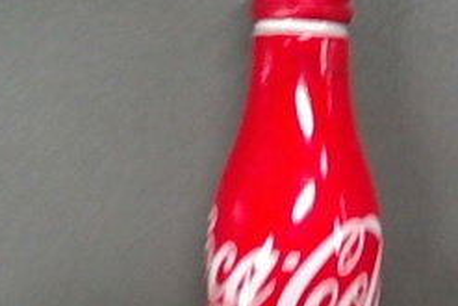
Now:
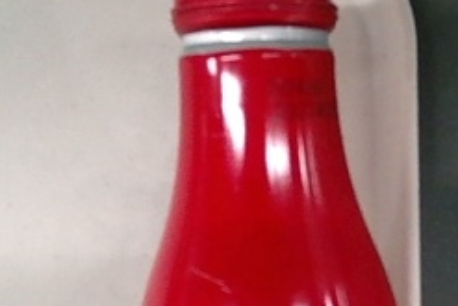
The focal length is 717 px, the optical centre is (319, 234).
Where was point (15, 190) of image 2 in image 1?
out of view
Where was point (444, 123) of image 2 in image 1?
out of view
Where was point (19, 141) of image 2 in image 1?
out of view
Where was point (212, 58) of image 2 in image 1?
moved
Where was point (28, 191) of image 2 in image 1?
out of view
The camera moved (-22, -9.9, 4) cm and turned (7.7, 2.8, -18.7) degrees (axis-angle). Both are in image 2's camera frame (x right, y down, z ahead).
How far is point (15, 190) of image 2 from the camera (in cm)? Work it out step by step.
In image 1: out of view, so can't triangulate
Depth: about 18.3 cm
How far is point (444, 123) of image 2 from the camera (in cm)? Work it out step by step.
In image 1: out of view, so can't triangulate
Depth: about 18.3 cm
